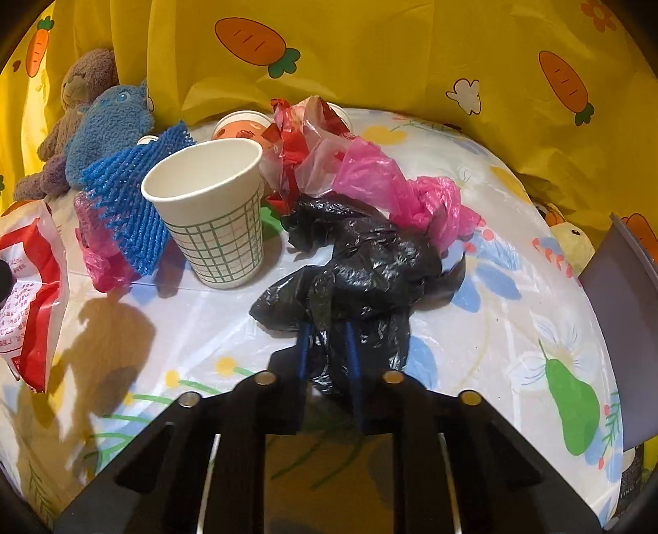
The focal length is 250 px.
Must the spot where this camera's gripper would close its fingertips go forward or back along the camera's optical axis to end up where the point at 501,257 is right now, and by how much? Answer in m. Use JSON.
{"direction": "forward", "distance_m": 0.046}

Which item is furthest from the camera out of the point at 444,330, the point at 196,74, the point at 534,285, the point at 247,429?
the point at 196,74

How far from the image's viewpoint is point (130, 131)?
0.27 meters

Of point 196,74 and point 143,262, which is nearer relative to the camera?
point 143,262

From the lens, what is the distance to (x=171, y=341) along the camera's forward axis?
12.6cm

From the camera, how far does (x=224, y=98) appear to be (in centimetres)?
32.2

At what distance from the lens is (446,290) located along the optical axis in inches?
5.32

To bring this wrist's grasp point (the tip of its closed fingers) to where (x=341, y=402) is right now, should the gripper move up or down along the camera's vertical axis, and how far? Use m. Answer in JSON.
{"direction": "down", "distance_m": 0.028}

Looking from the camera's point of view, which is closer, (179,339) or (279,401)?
(279,401)

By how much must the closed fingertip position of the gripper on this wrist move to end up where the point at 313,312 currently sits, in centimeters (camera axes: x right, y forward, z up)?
(-0.7, -1.7, 1.7)

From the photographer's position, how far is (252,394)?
69mm

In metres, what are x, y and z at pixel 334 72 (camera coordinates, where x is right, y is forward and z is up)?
(0.012, 0.306, 0.303)

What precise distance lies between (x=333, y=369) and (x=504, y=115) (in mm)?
448

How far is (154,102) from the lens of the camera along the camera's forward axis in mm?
282

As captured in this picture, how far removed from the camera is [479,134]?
0.31 metres

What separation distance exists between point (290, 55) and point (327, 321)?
1.415 ft

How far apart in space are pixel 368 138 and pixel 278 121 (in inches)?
7.87

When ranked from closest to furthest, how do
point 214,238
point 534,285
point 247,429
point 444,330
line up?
1. point 247,429
2. point 214,238
3. point 444,330
4. point 534,285

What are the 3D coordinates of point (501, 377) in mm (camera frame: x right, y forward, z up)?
(103, 114, -64)

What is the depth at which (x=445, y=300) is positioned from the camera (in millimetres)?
151

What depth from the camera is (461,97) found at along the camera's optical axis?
25.7 centimetres

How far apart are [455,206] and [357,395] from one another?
13.0 centimetres

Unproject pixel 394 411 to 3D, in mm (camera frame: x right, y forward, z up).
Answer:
(21, 67, -44)

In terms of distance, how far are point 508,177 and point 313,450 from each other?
1.165 feet

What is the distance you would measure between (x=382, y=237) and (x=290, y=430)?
0.324 feet

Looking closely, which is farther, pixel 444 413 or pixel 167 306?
pixel 167 306

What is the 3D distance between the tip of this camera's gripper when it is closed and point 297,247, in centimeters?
6.5
